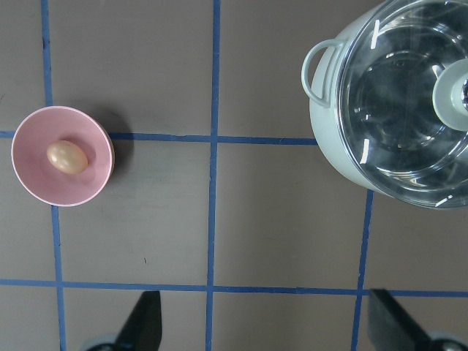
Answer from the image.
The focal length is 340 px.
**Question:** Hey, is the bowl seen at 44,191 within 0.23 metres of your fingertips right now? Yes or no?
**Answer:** No

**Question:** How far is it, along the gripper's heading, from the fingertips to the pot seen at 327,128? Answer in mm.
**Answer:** About 257 millimetres.

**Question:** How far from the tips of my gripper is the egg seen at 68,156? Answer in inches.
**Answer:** About 16.3 inches from the egg seen at 68,156.

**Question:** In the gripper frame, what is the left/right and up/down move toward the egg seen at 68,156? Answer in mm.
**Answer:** It's 250 millimetres left and 52 millimetres up in the gripper's frame.

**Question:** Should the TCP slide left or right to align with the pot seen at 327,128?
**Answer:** Pretty sure it's right.

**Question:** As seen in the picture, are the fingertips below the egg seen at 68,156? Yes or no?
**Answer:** Yes.

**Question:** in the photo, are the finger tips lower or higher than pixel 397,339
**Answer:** In the photo, the finger tips appear higher than pixel 397,339.

